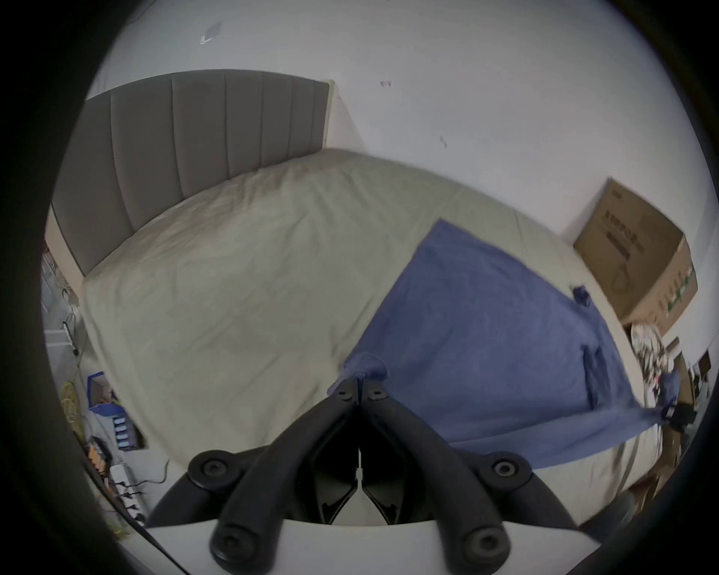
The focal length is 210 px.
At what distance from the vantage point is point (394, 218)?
433 millimetres

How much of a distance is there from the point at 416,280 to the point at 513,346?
0.172 m

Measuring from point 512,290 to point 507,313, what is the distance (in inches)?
2.67

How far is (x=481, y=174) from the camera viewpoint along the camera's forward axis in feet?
2.671

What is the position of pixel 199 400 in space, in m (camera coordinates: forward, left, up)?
(0.143, 0.151, -0.106)

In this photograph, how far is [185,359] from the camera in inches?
6.49

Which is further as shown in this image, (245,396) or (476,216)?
(476,216)

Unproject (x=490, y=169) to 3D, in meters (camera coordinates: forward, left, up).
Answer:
(0.780, -0.614, 0.565)

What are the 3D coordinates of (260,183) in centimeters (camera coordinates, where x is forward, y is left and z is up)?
(48.0, 26.6, 27.7)

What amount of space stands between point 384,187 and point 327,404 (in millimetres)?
604

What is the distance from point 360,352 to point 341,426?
14.2cm

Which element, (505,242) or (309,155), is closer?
(505,242)

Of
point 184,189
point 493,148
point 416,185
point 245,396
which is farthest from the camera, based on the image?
point 493,148

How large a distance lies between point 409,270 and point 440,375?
16.8 cm

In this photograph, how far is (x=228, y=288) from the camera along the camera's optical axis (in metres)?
0.239

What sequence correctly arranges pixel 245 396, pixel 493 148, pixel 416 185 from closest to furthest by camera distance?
pixel 245 396
pixel 416 185
pixel 493 148

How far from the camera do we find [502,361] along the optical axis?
21.9 cm

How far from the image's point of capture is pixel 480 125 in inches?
26.25

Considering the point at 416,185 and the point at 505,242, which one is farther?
the point at 416,185

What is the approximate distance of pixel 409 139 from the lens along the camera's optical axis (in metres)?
0.835

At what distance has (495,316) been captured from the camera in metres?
0.268

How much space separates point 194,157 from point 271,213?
31.1cm

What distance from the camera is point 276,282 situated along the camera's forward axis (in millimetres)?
260
